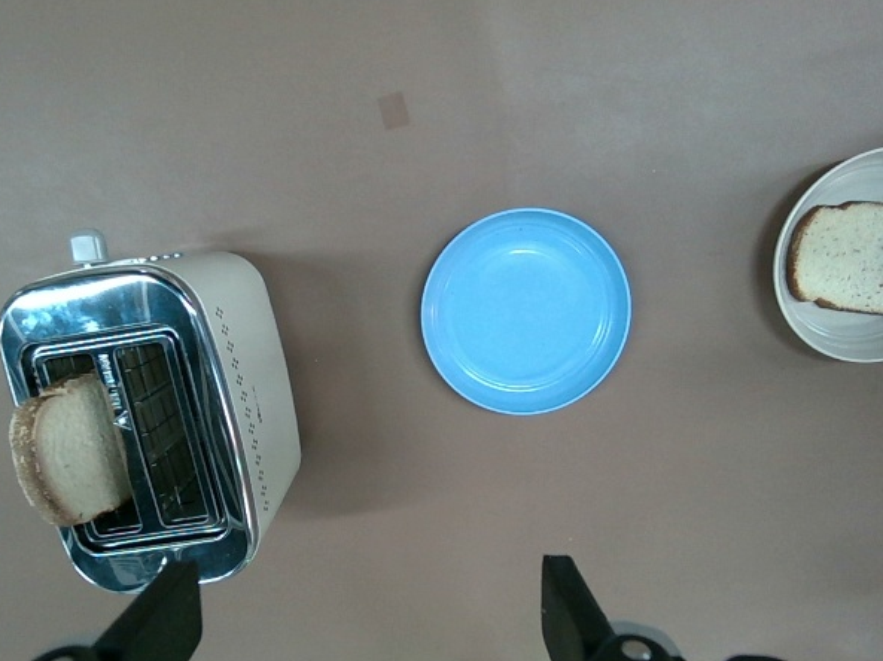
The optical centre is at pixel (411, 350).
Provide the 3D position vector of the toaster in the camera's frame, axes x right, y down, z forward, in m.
-0.161, -0.014, 0.395
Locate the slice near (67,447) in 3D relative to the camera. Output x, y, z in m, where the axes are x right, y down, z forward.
-0.235, 0.066, 0.391
